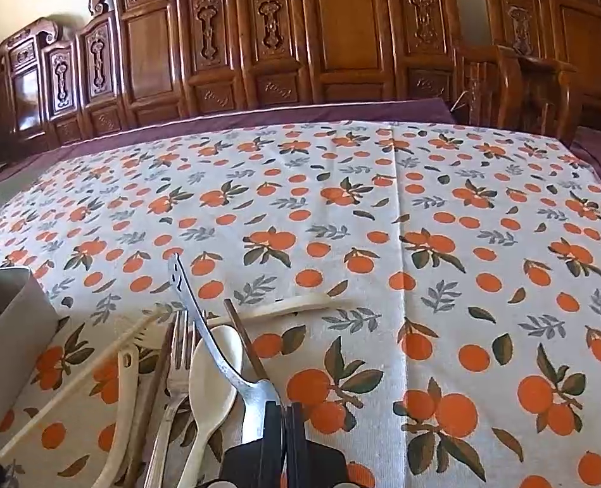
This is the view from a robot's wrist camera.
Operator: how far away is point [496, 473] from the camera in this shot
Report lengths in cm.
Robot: 15.3cm
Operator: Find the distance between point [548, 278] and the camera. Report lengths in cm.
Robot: 27.1cm
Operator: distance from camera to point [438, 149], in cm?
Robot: 50.5cm
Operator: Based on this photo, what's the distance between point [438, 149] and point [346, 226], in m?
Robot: 0.241m
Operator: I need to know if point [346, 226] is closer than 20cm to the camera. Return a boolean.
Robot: False
